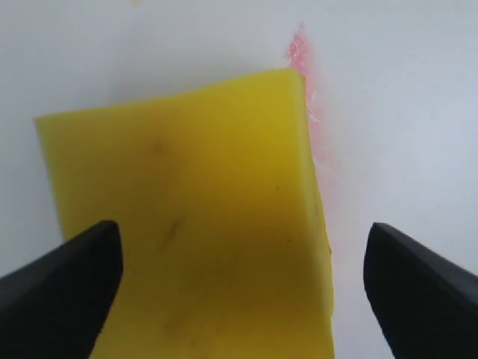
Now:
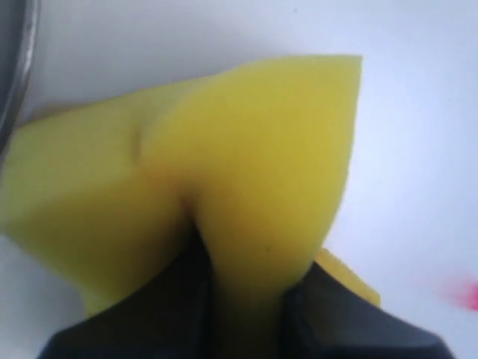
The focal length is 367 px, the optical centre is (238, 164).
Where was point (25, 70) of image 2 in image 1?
out of view
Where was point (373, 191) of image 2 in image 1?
out of view
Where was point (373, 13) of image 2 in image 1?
out of view
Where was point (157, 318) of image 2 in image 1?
on the gripper
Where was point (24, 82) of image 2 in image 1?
out of view
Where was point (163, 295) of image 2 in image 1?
on the gripper
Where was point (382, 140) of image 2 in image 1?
out of view
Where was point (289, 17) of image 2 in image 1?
out of view
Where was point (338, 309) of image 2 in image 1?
on the gripper
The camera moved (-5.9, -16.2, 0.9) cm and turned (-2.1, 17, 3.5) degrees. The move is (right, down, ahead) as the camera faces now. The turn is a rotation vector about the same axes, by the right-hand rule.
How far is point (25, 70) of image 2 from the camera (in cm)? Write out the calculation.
Same point in image 1: out of view, so can't triangulate
Depth by eye: about 12.8 cm
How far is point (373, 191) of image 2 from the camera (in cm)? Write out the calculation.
Same point in image 1: out of view, so can't triangulate
Depth by eye: about 16.2 cm
